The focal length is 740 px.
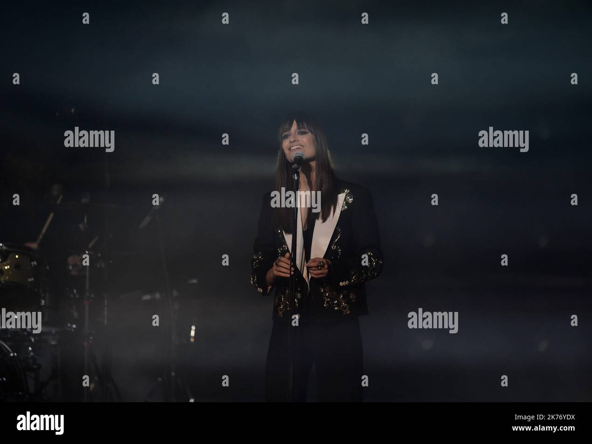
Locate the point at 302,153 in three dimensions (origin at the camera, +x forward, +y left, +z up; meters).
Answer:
(4.15, -0.04, 0.38)

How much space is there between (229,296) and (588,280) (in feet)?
7.62

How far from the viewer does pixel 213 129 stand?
4801mm

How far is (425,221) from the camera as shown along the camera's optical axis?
4754 millimetres

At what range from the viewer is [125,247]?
4765 mm

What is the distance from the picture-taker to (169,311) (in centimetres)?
474

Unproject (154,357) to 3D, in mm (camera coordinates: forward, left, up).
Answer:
(4715, 901, -863)

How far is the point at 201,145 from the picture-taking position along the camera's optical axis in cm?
480

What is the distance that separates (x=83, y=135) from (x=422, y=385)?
2.69 metres

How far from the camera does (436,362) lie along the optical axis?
471 centimetres

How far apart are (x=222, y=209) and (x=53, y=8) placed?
170 cm

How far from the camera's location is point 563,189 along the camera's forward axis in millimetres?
4790

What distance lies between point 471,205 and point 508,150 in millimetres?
435

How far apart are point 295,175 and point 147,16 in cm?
180

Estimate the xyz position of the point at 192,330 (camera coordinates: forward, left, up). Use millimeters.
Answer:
(4726, 663, -696)

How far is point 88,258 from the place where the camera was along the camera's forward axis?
4.71 metres

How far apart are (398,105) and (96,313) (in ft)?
7.68

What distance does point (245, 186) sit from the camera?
15.7ft
